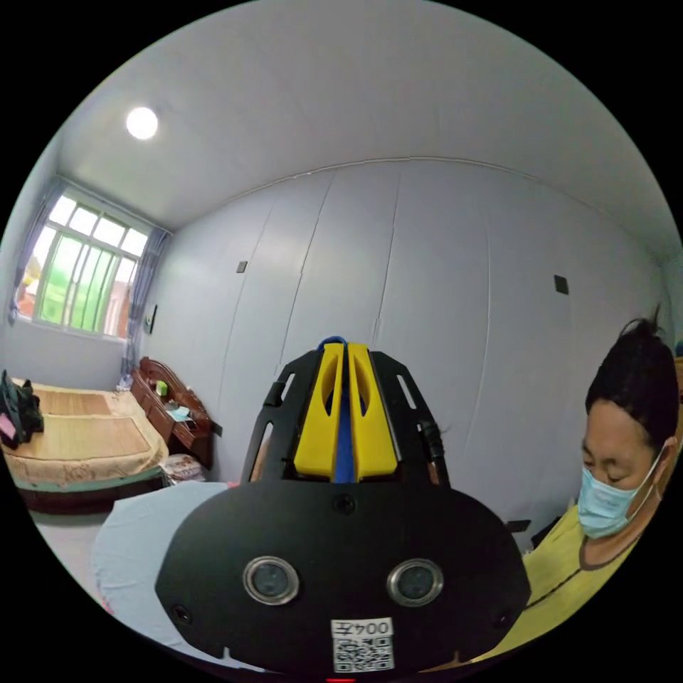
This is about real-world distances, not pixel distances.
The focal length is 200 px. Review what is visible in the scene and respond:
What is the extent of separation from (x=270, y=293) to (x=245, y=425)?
3.082 ft

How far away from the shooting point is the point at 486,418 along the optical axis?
0.773 meters

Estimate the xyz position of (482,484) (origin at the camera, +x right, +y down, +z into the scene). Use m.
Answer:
(0.679, 0.677, 0.711)

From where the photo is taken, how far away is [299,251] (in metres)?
1.297

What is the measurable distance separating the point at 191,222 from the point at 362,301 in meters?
3.173

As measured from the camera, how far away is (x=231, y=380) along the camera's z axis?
1323mm

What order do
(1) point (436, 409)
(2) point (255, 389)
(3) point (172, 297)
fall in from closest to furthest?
(1) point (436, 409)
(2) point (255, 389)
(3) point (172, 297)

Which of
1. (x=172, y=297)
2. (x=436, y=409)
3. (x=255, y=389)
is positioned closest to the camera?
(x=436, y=409)

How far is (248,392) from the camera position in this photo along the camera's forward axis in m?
1.251

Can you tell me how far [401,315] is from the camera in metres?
0.992

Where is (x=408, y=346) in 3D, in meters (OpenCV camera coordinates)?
(0.306, -0.005, 0.959)

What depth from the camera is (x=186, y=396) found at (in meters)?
1.494

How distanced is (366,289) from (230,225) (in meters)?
1.748

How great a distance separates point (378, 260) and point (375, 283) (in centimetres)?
15.3

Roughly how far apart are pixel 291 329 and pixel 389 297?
2.031 ft

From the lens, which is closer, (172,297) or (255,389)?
(255,389)

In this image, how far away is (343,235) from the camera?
1194 mm

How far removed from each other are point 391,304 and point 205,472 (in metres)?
2.010

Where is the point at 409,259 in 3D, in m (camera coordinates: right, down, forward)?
(0.351, -0.490, 1.014)

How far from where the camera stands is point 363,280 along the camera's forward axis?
1104mm

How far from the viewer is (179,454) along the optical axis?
46.41 inches

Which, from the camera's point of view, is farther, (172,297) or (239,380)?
(172,297)

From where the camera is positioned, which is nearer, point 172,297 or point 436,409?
point 436,409
